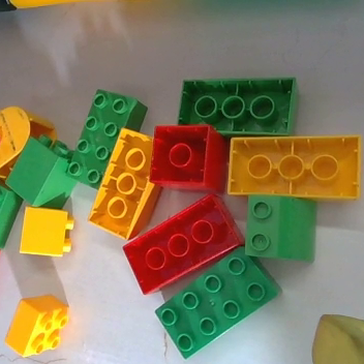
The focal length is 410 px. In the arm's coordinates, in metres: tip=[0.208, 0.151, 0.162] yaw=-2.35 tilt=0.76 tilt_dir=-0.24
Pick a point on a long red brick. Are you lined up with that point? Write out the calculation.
Long red brick: pixel (182, 241)
Where the gripper would land, going straight down: (250, 291)
Offset right in the picture ≈ -0.038 m
Offset up in the picture ≈ 0.027 m
Picture right, in the arm's axes = (cos(yaw), sin(yaw)) = (cos(-2.35), sin(-2.35)) = (-0.703, -0.711)
Picture up, in the arm's axes = (-sin(yaw), cos(yaw)) = (0.711, -0.703)
Move = offset right × picture right + offset up × picture up = -0.038 × (-0.703, -0.711) + 0.027 × (0.711, -0.703) = (0.046, 0.008) m
Goal = tip + move = (0.208, 0.151) + (0.046, 0.008) = (0.254, 0.159) m
Distance to move = √(0.046² + 0.008²) = 0.047 m
Lined up (within 0.02 m)? 0.047 ≥ 0.02, so no
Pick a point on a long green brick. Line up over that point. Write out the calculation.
Long green brick: pixel (217, 300)
Where the gripper would land, going straight down: (250, 291)
Offset right in the picture ≈ -0.019 m
Offset up in the picture ≈ -0.005 m
Picture right, in the arm's axes = (cos(yaw), sin(yaw)) = (cos(-2.35), sin(-2.35)) = (-0.703, -0.711)
Picture up, in the arm's axes = (-sin(yaw), cos(yaw)) = (0.711, -0.703)
Move = offset right × picture right + offset up × picture up = -0.019 × (-0.703, -0.711) + (-0.005) × (0.711, -0.703) = (0.010, 0.017) m
Goal = tip + move = (0.208, 0.151) + (0.010, 0.017) = (0.218, 0.168) m
Distance to move = √(0.010² + 0.017²) = 0.01972 m
Lined up before moving (within 0.02 m)? 0.01972 < 0.02, so yes
